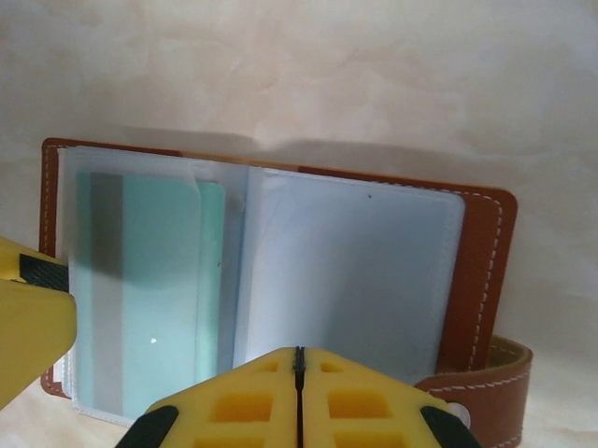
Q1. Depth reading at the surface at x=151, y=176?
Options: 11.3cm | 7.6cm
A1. 11.3cm

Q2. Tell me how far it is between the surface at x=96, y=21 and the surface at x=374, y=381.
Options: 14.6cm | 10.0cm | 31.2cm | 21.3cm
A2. 14.6cm

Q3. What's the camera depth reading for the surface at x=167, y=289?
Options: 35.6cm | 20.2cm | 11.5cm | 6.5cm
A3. 11.5cm

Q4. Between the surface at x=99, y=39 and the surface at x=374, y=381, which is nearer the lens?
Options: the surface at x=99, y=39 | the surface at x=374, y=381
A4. the surface at x=374, y=381

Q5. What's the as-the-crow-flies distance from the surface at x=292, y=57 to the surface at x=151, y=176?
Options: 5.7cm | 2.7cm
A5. 5.7cm

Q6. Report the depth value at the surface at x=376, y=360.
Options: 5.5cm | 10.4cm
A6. 10.4cm

